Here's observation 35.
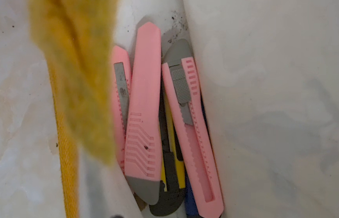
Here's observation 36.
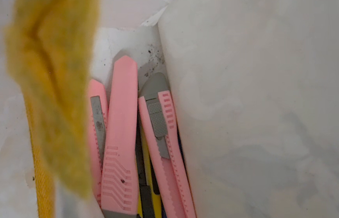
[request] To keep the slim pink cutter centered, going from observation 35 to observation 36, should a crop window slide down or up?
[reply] Down
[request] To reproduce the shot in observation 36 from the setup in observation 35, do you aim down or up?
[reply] Up
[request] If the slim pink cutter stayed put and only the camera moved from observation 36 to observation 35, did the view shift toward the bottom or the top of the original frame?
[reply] The bottom
